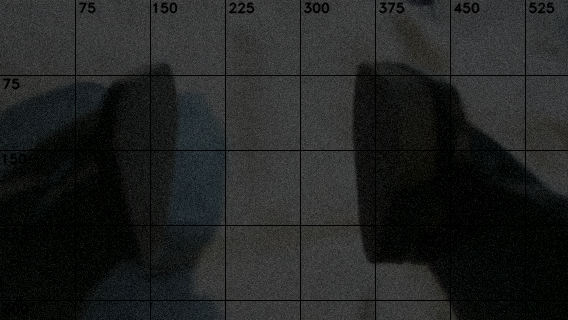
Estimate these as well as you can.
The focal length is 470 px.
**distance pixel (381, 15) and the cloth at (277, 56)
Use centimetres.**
Looks like 7.7 cm.

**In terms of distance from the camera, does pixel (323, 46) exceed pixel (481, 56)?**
No.

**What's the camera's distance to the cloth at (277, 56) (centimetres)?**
Estimated at 21.3 cm.

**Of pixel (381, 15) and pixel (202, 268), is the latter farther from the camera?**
No.

